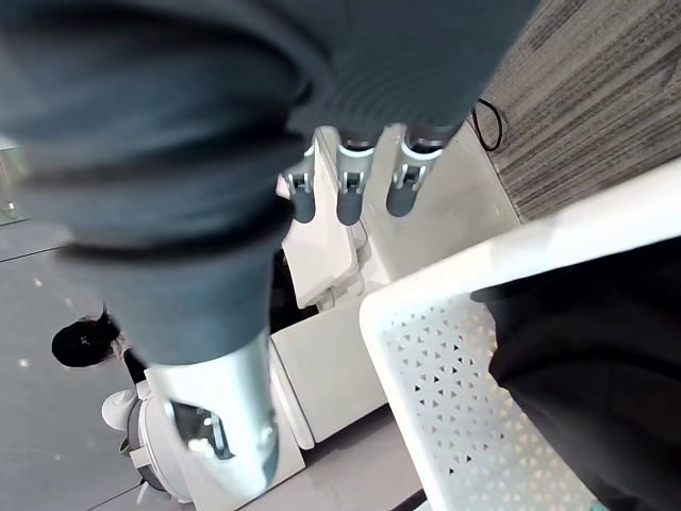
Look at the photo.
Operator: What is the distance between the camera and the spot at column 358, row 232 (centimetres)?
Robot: About 49.4 cm.
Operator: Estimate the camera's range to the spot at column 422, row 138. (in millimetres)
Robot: 116 mm or so.
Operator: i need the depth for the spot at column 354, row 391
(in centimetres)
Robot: It's roughly 42.5 cm from the lens.
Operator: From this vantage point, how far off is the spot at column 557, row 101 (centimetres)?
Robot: Looks like 54.3 cm.
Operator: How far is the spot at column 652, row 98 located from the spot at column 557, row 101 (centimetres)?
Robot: Roughly 13.3 cm in a straight line.
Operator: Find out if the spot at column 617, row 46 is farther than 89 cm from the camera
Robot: No
